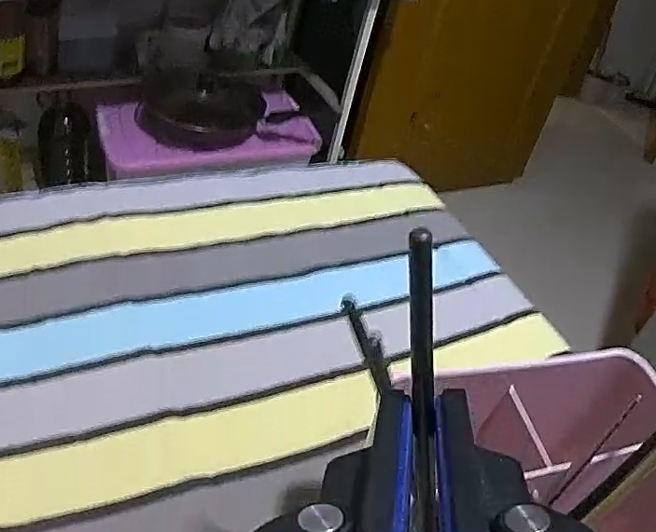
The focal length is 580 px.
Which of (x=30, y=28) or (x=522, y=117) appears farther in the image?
(x=522, y=117)

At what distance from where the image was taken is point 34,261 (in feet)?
1.379

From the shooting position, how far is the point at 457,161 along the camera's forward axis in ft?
6.159

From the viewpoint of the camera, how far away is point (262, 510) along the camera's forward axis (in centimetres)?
31.2

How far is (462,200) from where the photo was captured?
76.56 inches

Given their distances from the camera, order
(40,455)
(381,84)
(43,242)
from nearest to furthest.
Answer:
(40,455)
(43,242)
(381,84)

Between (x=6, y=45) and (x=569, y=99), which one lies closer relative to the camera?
(x=6, y=45)

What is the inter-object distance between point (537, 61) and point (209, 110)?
111.3cm

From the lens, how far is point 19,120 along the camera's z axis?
4.406 ft

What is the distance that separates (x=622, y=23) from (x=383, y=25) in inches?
97.45

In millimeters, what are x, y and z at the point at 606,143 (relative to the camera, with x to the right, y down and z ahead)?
(1453, -659, 2726)

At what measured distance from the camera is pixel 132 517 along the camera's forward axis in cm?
29.1

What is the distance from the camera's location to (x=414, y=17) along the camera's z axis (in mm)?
1385

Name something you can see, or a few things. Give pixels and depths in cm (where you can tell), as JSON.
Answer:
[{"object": "black chopstick", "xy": [421, 296]}, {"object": "striped cloth", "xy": [15, 352], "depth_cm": 35.4}, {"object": "pink divided utensil box", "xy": [607, 385], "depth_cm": 27.0}]

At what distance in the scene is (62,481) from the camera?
0.971ft

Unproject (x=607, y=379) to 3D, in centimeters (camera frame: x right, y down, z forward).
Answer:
(14.3, 6.0, 26.8)

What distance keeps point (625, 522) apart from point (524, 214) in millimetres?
1825

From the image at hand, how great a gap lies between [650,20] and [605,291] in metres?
2.464
